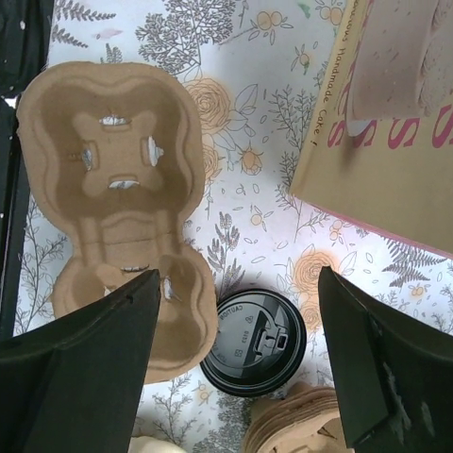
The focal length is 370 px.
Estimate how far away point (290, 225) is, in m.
0.318
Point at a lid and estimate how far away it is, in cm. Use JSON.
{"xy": [258, 349], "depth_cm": 32.0}
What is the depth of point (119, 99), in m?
0.231
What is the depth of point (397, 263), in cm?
36.1
